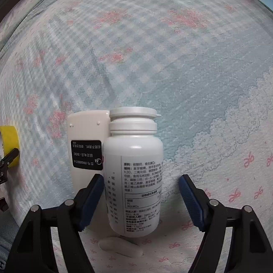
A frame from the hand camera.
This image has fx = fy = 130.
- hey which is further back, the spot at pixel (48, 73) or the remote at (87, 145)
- the spot at pixel (48, 73)
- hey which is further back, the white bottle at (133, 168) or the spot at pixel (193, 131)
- the spot at pixel (193, 131)
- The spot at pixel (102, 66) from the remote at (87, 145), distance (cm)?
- 9.9 cm
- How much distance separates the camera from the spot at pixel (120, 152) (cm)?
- 9.5 cm
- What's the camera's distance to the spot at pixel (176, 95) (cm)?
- 12.5 cm
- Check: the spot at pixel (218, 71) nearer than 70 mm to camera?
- no
